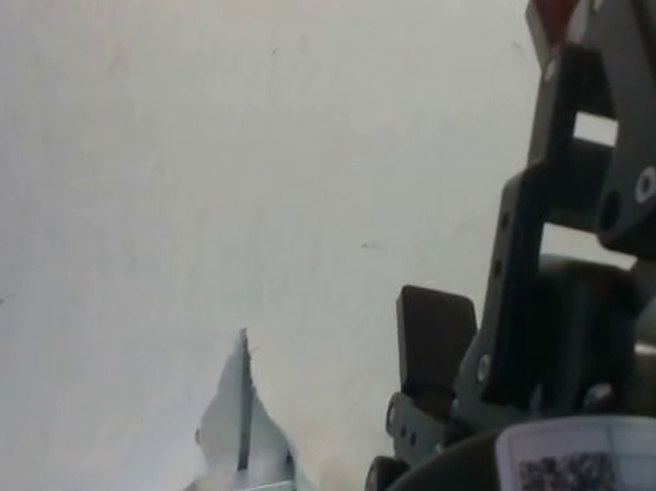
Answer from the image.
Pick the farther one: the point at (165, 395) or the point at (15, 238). the point at (165, 395)
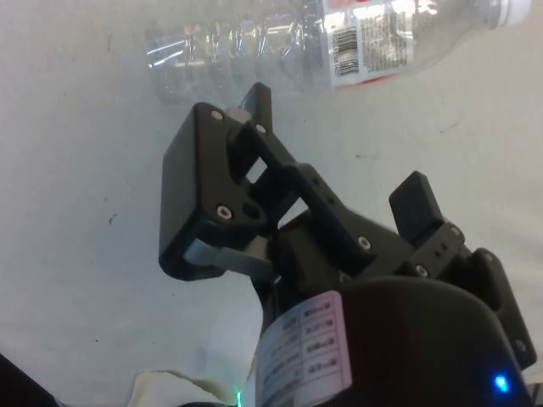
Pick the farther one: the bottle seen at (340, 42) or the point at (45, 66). the point at (45, 66)
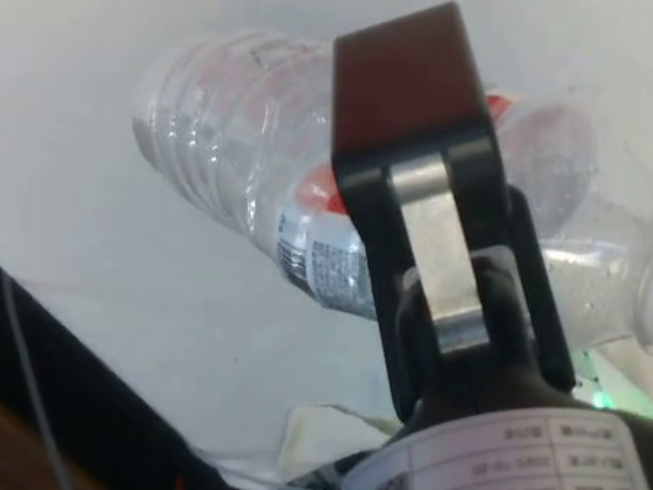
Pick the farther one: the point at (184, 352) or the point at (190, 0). the point at (184, 352)
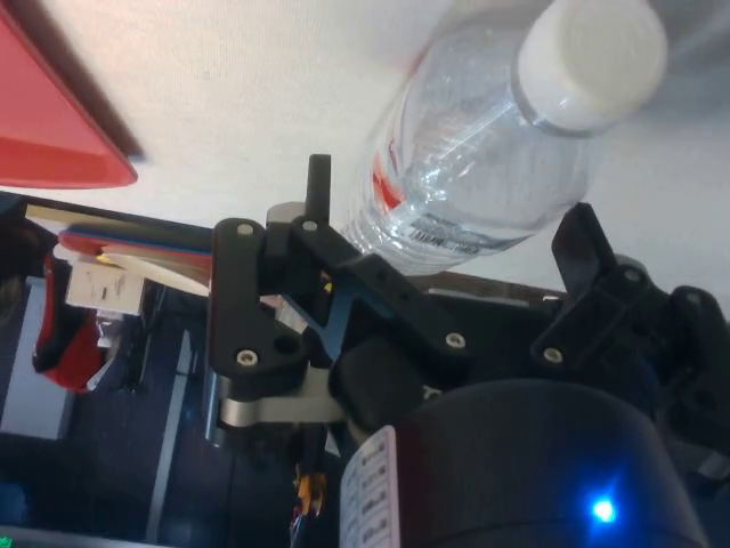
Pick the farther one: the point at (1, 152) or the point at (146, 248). the point at (146, 248)
